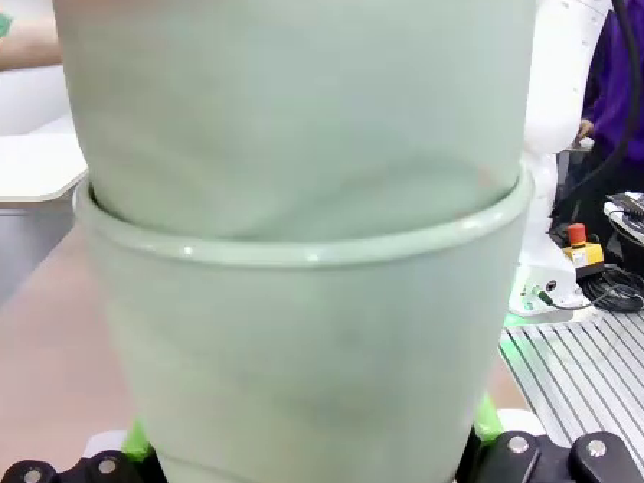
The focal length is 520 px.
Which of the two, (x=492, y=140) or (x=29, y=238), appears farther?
(x=29, y=238)

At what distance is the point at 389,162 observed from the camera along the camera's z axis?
2.55 inches

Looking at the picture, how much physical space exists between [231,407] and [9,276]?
7.963 ft

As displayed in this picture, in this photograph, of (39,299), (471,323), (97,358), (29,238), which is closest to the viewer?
(471,323)

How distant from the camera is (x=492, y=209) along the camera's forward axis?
74 mm

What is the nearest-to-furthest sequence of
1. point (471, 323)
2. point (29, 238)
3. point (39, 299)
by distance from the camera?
1. point (471, 323)
2. point (39, 299)
3. point (29, 238)

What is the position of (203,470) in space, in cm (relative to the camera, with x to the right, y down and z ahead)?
(-2.1, 4.3, 8.8)

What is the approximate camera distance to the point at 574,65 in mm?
701

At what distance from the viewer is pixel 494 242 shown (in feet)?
0.246

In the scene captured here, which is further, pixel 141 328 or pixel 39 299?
pixel 39 299

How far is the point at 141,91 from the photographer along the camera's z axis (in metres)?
0.061

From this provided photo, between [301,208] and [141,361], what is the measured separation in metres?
0.040

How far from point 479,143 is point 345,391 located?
0.134 feet

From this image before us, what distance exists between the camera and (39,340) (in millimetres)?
529

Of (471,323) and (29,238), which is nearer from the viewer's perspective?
(471,323)

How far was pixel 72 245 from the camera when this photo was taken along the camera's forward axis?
2.486 feet

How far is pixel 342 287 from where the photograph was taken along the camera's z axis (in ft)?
0.222

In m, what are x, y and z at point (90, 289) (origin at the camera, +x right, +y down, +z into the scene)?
(-0.307, 0.066, 0.646)

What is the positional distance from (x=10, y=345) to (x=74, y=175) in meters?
0.705

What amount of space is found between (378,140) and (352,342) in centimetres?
2.8

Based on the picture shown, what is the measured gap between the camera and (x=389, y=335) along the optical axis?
7.3 centimetres

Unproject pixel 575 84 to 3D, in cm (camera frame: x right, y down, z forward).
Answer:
(39.1, -23.3, 70.8)

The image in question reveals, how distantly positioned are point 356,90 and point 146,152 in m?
0.028
